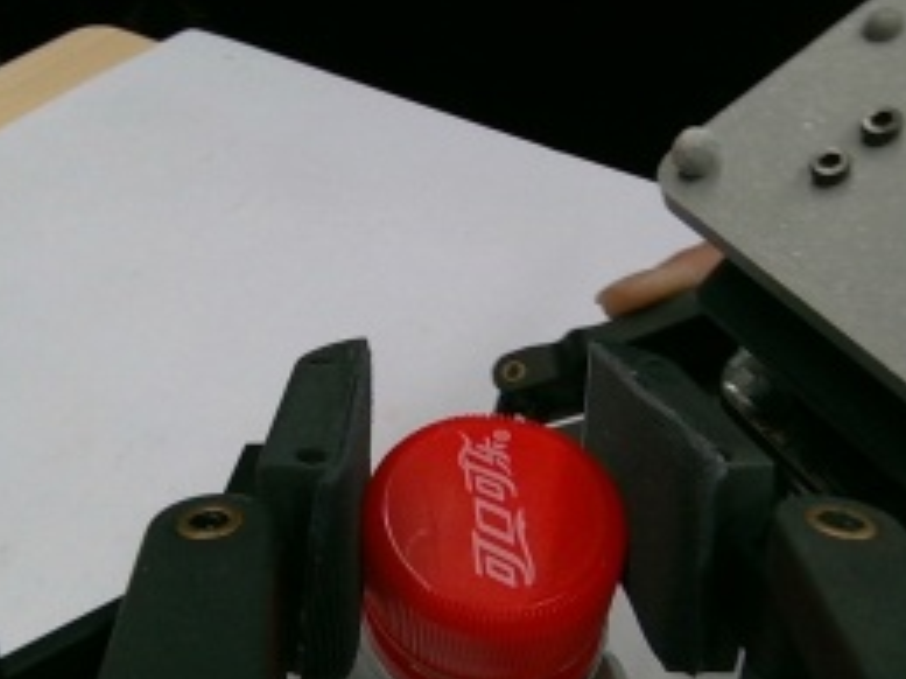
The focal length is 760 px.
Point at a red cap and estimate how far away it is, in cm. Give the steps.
Location: (494, 533)
Edge pixels: (365, 572), (620, 572)
Span in the image = 620 - 365 = 255 px
Physical span ≈ 3.0 cm
Distance = focal length * physical span / span in the image = 760 * 3.0 / 255 = 8.9 cm
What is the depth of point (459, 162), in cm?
47.7
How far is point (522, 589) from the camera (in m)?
0.086
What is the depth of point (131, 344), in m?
0.357
